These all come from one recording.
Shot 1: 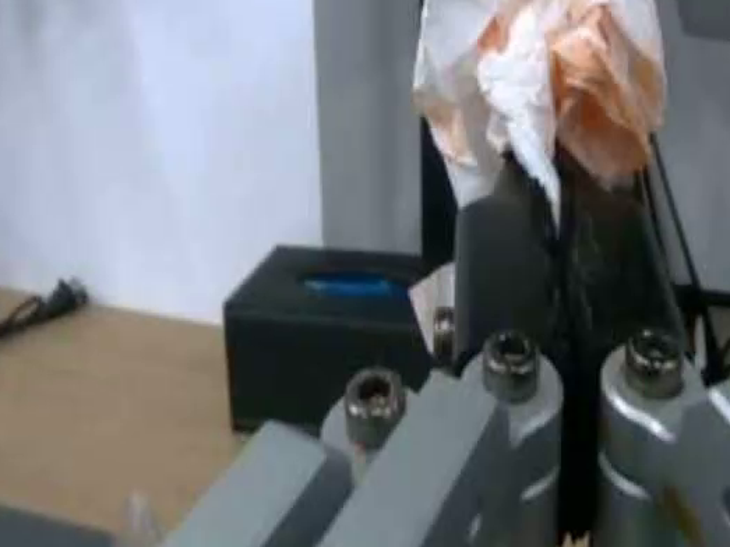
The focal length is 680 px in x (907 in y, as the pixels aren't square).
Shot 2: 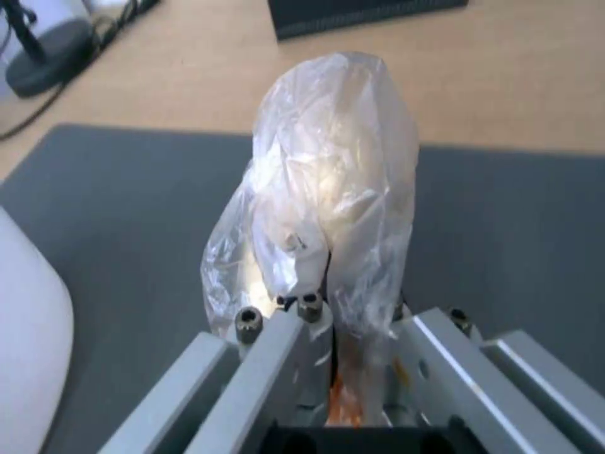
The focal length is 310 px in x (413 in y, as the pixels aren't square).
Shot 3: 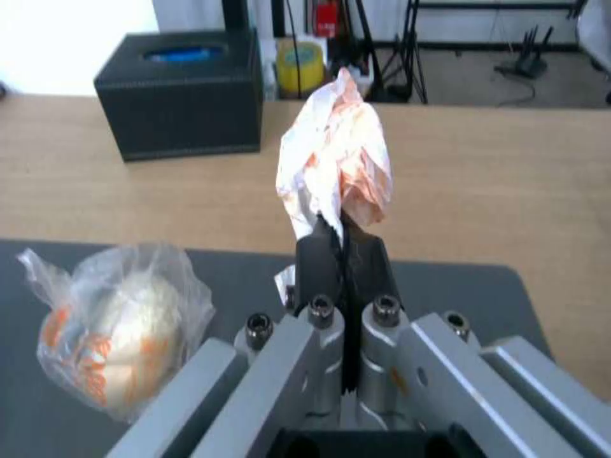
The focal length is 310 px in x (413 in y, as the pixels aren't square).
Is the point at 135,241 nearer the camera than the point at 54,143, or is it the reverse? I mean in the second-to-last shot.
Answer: point at 135,241
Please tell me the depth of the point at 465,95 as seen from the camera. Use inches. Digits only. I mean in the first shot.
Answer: 5.5
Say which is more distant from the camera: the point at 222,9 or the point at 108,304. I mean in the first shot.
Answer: point at 108,304
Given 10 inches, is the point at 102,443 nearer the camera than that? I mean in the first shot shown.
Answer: No
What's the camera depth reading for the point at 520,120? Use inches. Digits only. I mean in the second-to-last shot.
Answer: 8.7
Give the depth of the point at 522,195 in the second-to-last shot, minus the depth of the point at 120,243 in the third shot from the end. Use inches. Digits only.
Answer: -26.8
